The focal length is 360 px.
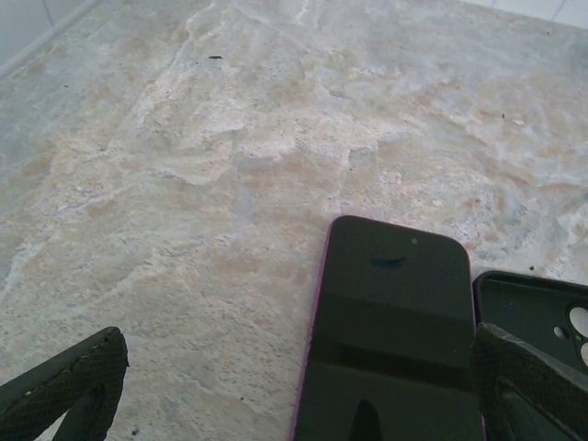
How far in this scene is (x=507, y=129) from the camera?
263mm

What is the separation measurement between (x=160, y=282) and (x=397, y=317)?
4.18 inches

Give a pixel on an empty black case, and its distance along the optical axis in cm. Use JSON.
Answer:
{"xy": [533, 308], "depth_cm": 16.9}

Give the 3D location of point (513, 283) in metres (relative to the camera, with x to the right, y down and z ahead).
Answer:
(0.108, 0.030, 0.175)

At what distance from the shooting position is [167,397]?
5.36 inches

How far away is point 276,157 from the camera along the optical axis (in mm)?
218

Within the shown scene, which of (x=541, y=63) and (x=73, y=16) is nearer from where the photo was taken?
(x=73, y=16)

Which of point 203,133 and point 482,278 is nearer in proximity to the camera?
point 482,278

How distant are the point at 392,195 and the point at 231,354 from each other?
12.6 centimetres

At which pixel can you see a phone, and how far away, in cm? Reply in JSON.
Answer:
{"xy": [395, 322], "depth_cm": 15.3}

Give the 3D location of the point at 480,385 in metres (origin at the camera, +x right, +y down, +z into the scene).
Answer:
(0.048, 0.041, 0.091)

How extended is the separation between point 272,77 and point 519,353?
243 millimetres

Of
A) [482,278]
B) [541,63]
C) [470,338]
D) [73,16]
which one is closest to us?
[470,338]

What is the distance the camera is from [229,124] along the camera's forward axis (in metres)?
0.231

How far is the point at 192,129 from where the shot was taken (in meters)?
0.224

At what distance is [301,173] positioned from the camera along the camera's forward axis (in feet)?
0.697

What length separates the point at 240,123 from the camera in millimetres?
232

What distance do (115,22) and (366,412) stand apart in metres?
0.328

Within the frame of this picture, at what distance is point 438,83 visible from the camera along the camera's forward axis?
0.289 m
